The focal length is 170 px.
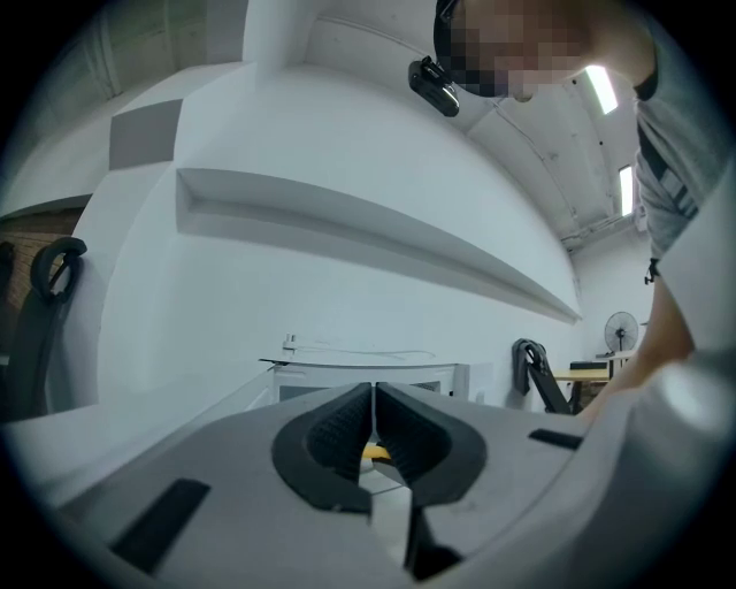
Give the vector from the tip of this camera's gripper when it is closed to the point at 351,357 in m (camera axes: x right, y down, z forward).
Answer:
(-0.063, 0.147, 0.417)

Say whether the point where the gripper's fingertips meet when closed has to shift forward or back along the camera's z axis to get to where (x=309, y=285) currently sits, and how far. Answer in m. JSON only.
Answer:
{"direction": "forward", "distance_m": 0.419}

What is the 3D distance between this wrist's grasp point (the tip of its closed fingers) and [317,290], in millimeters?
462

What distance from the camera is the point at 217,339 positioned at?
394mm

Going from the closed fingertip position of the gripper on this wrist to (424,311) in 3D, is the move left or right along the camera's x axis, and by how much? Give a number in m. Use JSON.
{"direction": "right", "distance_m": 0.217}

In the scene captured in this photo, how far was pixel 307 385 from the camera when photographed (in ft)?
0.678

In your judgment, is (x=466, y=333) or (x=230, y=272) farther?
(x=466, y=333)

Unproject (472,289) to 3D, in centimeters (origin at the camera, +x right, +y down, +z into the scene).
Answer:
(53.6, -2.4, 82.0)

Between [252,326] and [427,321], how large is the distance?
0.613 meters

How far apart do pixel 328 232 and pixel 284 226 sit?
0.153 meters

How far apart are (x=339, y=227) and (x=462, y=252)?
0.573 metres

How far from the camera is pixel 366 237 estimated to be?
2.108ft

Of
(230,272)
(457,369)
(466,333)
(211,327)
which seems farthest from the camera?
(466,333)

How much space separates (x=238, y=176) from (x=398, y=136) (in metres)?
0.710

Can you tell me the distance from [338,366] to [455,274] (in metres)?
0.760

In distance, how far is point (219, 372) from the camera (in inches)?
14.75

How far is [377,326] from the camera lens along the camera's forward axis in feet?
1.919

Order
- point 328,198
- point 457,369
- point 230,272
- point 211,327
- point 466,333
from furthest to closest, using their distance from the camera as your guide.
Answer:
point 466,333, point 328,198, point 230,272, point 211,327, point 457,369

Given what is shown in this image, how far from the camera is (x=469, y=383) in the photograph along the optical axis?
0.279 metres

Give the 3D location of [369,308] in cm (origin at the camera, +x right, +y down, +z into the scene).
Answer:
(0.4, 5.1, 58.8)

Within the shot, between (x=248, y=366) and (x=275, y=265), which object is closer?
(x=248, y=366)

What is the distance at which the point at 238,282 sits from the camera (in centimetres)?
44.8

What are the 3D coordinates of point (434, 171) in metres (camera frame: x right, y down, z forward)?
(0.301, -0.562, 0.673)

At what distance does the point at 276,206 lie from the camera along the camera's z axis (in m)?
0.535

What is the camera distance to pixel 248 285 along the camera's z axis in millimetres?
459

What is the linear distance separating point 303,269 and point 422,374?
45.1 centimetres

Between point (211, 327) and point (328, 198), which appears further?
point (328, 198)
